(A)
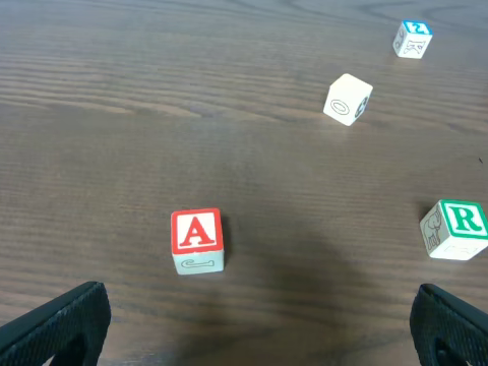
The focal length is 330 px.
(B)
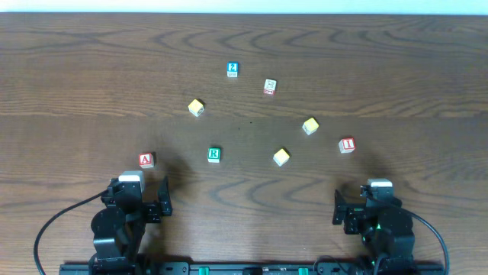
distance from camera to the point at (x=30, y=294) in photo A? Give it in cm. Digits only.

20.3

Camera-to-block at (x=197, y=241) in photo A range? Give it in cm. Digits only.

19.3

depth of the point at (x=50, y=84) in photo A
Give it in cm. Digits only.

32.2

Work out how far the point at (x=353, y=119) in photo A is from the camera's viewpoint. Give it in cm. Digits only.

30.4

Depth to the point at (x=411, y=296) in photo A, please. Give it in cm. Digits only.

21.0

